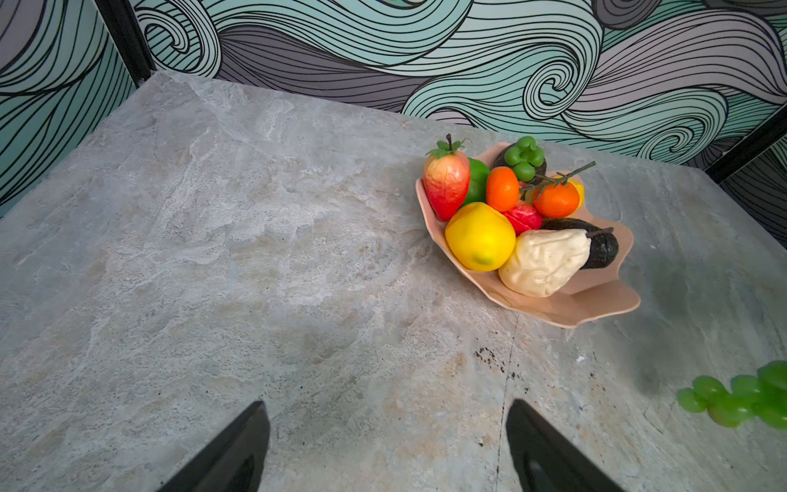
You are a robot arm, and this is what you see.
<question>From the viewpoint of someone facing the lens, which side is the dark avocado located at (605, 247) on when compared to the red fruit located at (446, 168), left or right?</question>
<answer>left</answer>
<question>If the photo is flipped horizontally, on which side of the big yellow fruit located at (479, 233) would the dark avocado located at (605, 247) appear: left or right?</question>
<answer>left</answer>
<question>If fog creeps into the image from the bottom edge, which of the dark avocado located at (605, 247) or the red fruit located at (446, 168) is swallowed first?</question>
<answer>the dark avocado</answer>
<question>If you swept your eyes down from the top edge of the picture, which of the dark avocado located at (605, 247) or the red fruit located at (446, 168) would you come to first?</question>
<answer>the red fruit</answer>
